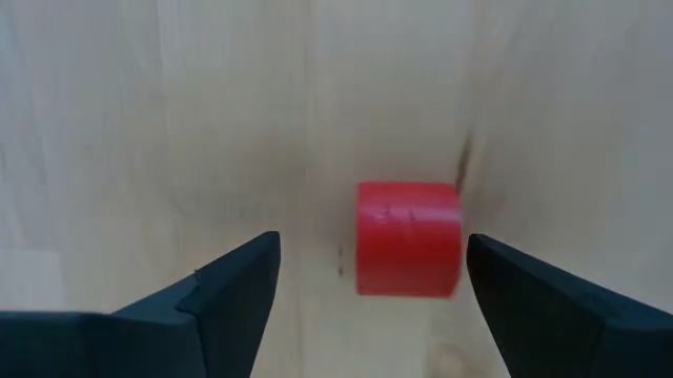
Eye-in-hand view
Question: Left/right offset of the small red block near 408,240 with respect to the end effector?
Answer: 10mm to the right, more or less.

